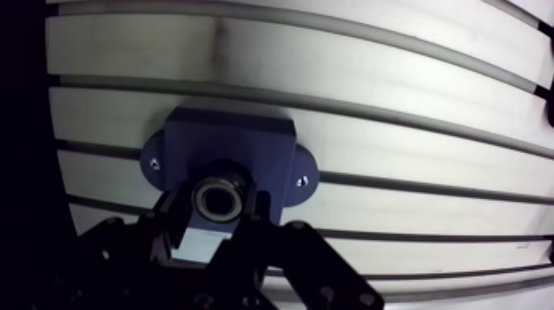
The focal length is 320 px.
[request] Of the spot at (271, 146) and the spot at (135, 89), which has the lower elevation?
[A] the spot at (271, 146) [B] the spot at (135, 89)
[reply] [B]
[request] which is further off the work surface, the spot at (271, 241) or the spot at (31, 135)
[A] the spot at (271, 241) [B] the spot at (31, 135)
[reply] [A]
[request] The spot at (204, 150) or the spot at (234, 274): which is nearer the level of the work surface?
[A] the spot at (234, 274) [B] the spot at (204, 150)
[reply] [B]
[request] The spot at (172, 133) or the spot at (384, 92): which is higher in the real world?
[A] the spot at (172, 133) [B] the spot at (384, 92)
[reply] [A]
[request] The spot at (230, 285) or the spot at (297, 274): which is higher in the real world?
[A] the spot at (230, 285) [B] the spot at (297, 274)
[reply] [A]
